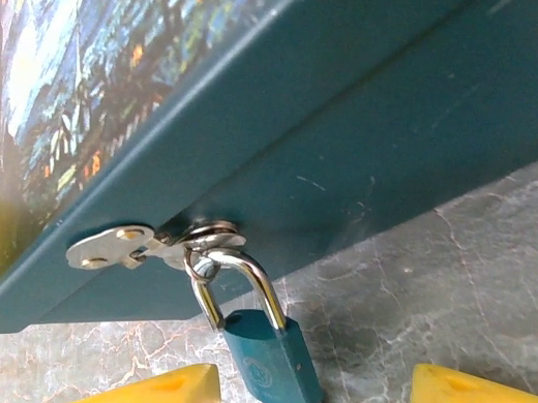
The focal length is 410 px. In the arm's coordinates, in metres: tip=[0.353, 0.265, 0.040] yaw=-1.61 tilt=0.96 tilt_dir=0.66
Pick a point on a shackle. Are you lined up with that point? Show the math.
Shackle: at (214, 259)
Where the gripper would land if lowered vertically: (371, 374)
Offset right in the image ≈ -0.010 m
Offset up in the image ≈ 0.027 m
Image right, in the arm's axes = (cos(yaw), sin(yaw)) = (cos(-1.61), sin(-1.61)) = (-0.039, -0.999)
Image up, in the arm's axes = (-sin(yaw), cos(yaw)) = (0.999, -0.039)
Move = offset right × image right + offset up × image up = -0.010 × (-0.039, -0.999) + 0.027 × (0.999, -0.039) = (0.027, 0.009) m
Goal = tip + move = (0.353, 0.265) + (0.027, 0.009) = (0.380, 0.274) m
Distance to move = √(0.027² + 0.009²) = 0.028 m
Lined up (within 0.02 m)? 0.028 ≥ 0.02, so no
